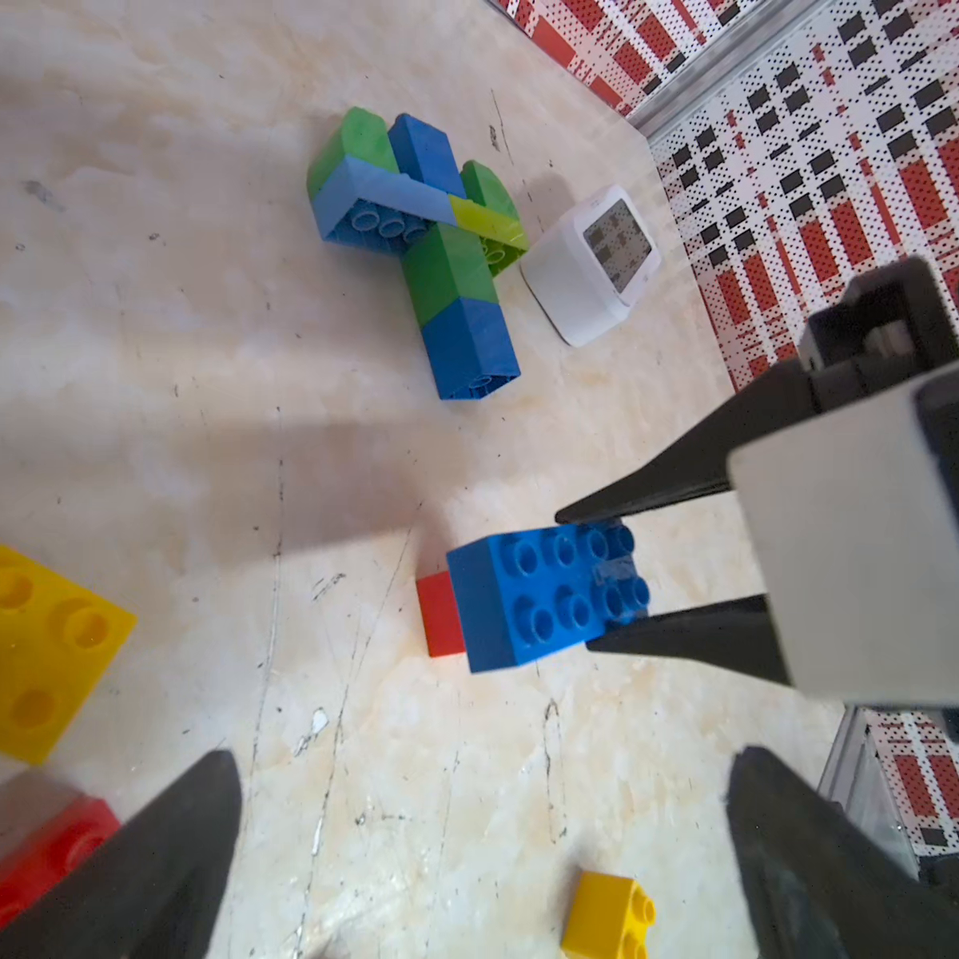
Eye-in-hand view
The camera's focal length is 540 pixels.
**Question:** Quick check: the small white gadget wider than 5 centimeters?
**Answer:** Yes.

**Question:** Work out how far the small white gadget is from the camera's viewpoint. Report lengths in cm.
**Answer:** 35.4

**Question:** Depth to the red brick, please. Report lengths in cm.
**Answer:** 22.8

